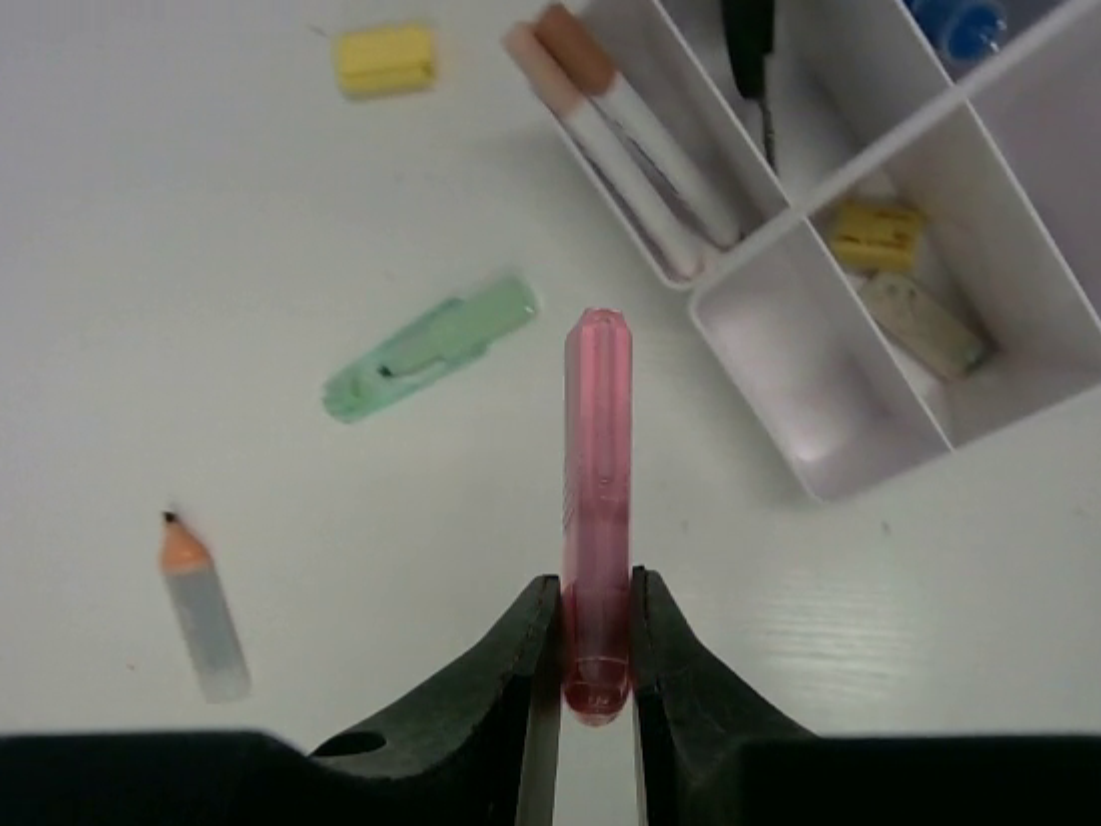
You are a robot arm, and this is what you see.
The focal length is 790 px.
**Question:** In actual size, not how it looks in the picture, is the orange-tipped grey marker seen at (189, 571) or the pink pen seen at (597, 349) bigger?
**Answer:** orange-tipped grey marker

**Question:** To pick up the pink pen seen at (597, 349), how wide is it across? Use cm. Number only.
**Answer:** 1.1

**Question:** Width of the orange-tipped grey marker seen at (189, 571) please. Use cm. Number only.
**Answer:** 2.4

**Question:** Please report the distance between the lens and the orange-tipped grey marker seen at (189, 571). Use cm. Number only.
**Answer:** 39.2

